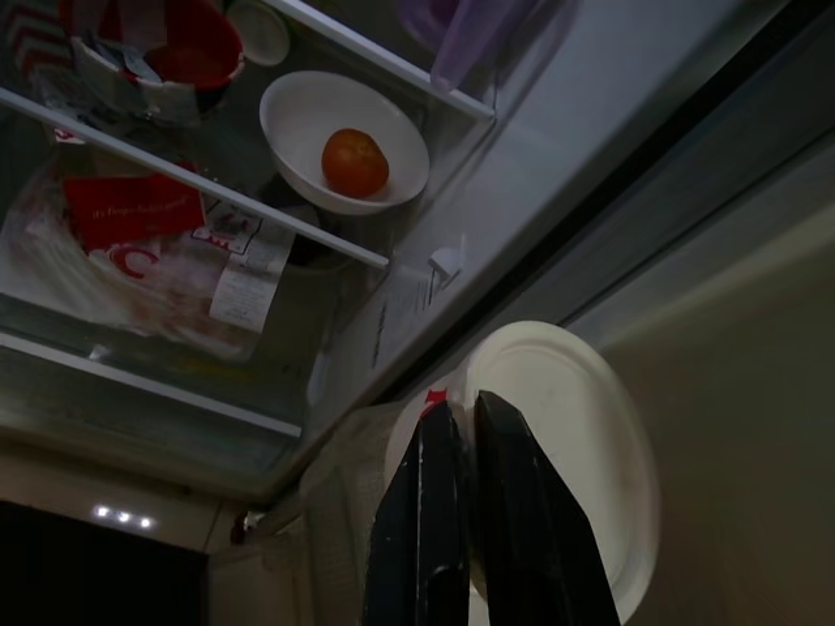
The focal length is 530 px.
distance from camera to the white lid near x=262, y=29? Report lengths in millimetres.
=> 534
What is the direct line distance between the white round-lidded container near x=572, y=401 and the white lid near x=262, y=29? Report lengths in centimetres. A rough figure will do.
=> 53
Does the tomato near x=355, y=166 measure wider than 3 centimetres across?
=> Yes
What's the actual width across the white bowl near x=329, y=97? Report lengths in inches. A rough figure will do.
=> 6
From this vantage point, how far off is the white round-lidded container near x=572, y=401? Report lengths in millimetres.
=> 146
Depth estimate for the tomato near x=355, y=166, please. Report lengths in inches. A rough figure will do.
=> 19
